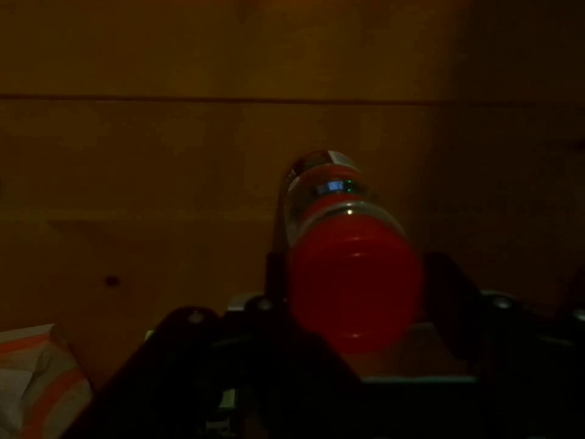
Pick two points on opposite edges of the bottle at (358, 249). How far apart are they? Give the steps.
Physical size ≈ 4.6 cm
Opposite edges: (287, 254), (411, 247)
Size in pixels = √((411 − 287)² + (254 − 247)²) = 124 px
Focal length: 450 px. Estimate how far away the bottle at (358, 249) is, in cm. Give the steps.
Distance from the camera = focal length × physical size ÷ size in pixels = 450 × 4.6 ÷ 124 = 16.7 cm
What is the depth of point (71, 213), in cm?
30.7
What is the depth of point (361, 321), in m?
0.17
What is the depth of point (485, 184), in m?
0.30
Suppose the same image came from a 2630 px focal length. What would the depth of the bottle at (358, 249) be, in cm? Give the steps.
Distance from the camera = focal length × physical size ÷ size in pixels = 2630 × 4.6 ÷ 124 = 97.6 cm
